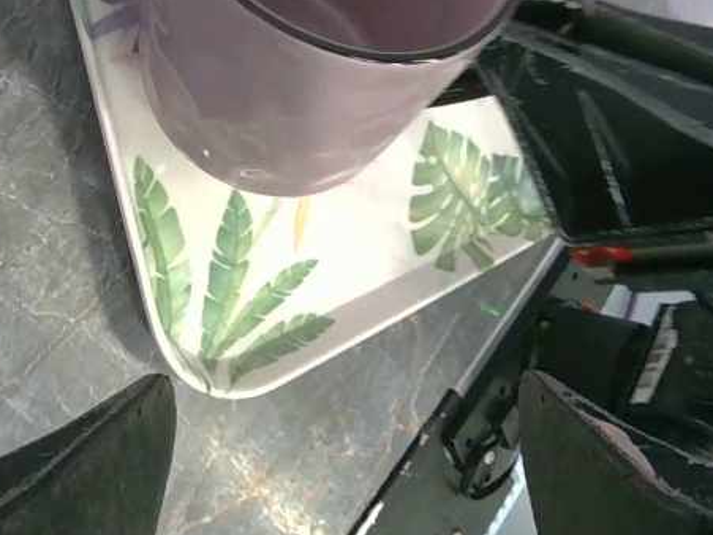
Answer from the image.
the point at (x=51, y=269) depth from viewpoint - 21.6 centimetres
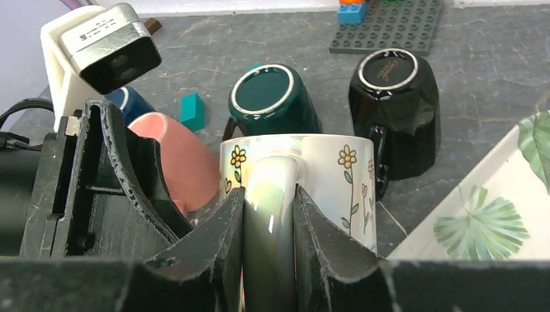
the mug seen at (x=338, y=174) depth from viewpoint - 16.8 centimetres
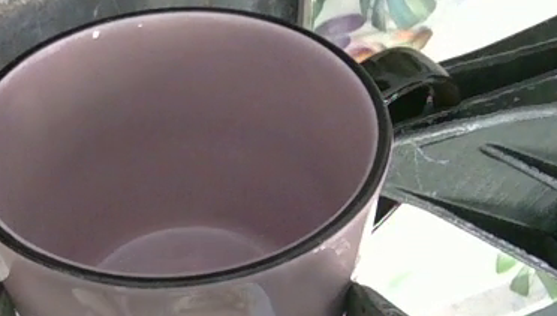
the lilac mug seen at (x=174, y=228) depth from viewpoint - 18.1 centimetres
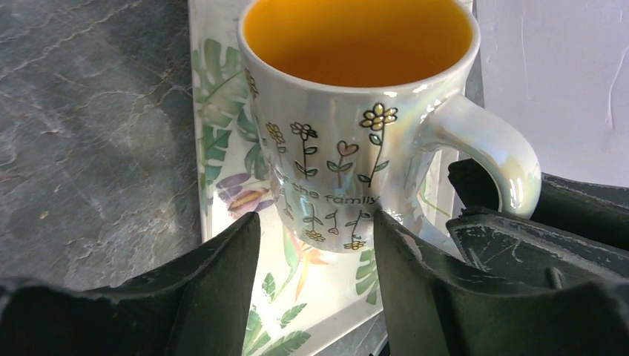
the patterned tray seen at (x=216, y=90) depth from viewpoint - 18.1 centimetres
